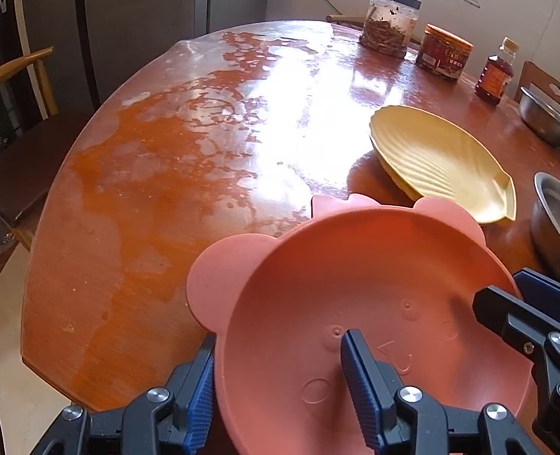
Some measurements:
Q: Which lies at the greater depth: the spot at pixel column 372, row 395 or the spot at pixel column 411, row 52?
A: the spot at pixel column 411, row 52
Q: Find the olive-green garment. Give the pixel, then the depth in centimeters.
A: I don't see an olive-green garment.
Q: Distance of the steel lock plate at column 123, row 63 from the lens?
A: This photo doesn't show any steel lock plate.
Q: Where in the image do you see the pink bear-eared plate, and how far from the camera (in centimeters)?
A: column 367, row 290, 14.0 cm
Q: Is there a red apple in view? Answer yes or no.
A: no
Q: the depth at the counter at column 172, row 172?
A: 19.3 cm
